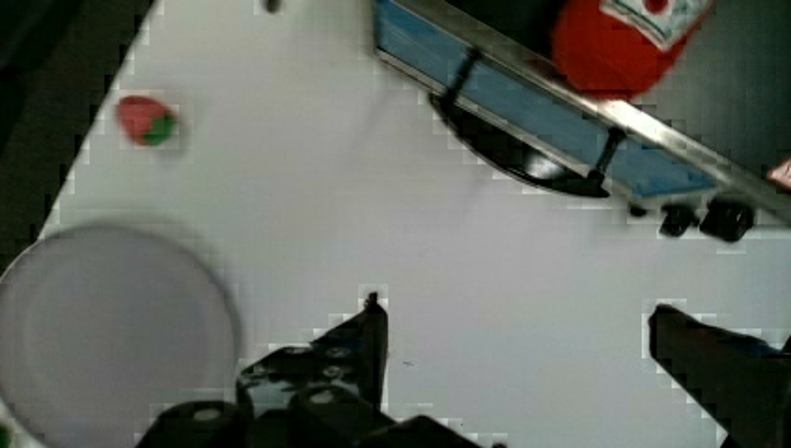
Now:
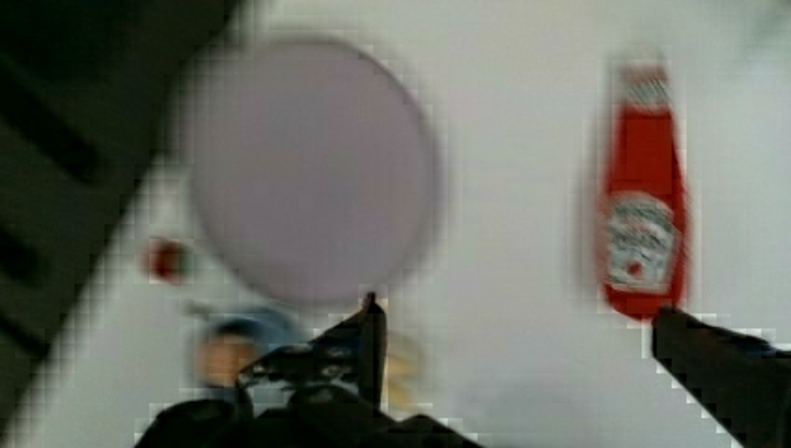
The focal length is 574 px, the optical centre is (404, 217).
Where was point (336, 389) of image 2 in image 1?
on the gripper
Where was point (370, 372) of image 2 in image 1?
on the gripper
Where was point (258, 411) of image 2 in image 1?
on the gripper
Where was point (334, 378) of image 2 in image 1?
on the gripper
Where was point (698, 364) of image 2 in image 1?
on the gripper
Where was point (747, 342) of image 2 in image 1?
on the gripper
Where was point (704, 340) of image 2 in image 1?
on the gripper
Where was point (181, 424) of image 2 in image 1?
on the gripper
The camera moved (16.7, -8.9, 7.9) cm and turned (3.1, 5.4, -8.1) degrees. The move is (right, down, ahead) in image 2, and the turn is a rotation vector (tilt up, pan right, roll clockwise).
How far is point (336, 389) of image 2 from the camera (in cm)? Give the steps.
Match in image 1: it moves with the camera, so can't triangulate
Estimated depth ≈ 10.6 cm
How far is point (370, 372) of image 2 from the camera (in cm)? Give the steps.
Match in image 1: it moves with the camera, so can't triangulate
Estimated depth ≈ 11.7 cm
